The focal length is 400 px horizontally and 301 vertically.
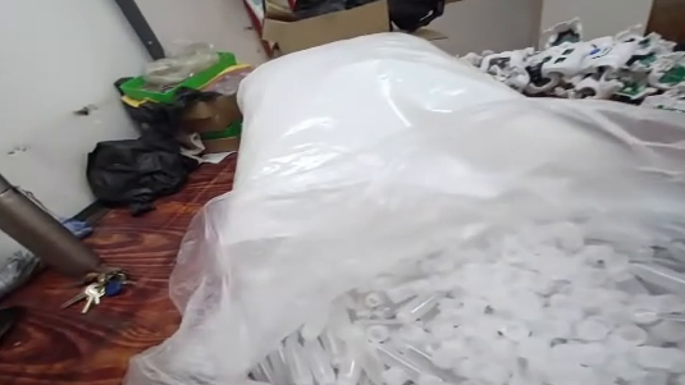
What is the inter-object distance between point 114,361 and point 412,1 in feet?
3.360

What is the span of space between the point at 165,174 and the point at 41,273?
0.334 meters

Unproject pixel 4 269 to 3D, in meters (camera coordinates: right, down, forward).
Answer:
(-0.559, 0.167, 0.612)

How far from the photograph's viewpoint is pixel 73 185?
0.808 meters

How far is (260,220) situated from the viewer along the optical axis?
423 millimetres

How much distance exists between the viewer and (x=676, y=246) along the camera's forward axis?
1.264 ft

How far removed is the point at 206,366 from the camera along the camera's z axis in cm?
29.1

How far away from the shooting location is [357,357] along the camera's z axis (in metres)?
0.336

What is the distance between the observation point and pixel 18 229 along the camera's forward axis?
548 mm

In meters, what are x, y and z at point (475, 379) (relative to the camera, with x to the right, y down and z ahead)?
(0.104, 0.193, 0.294)

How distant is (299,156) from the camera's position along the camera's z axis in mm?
483

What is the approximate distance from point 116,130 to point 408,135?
77.1cm

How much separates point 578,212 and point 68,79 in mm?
940

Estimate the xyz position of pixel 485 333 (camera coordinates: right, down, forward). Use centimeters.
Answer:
(11.7, 15.4, 31.9)

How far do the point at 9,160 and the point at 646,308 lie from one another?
947mm

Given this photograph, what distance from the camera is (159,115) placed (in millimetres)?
873

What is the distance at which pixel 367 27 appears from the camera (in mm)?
809
